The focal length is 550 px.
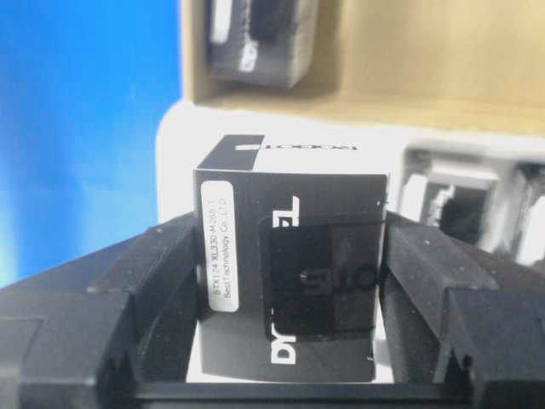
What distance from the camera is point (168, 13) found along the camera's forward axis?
35.9 cm

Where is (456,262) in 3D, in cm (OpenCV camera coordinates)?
(3.5, 1.0, 10.4)

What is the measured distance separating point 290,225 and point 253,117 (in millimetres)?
186

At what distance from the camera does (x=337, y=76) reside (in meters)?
0.343

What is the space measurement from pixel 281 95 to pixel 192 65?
7.7cm

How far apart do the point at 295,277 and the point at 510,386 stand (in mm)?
64

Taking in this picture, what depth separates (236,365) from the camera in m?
0.145

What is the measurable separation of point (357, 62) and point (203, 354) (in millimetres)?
241

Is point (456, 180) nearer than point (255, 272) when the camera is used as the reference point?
No

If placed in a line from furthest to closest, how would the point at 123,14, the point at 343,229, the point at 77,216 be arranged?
the point at 77,216 > the point at 123,14 > the point at 343,229

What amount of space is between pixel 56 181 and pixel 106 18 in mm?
132

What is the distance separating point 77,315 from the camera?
84mm

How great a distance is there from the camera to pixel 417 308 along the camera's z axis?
0.109m

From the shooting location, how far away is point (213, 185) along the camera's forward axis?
0.424 feet

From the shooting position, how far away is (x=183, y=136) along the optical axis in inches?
14.45

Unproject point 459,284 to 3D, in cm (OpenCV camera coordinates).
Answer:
(3.2, 1.2, 9.4)

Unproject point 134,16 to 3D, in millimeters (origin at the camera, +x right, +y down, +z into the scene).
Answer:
(-89, -129, 365)

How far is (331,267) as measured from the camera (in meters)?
0.133

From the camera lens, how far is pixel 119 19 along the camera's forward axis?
368 millimetres

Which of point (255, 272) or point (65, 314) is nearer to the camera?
point (65, 314)

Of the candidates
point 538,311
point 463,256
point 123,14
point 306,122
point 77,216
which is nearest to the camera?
point 538,311

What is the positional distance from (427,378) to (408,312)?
0.055ft

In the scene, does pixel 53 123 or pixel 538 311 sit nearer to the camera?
pixel 538 311
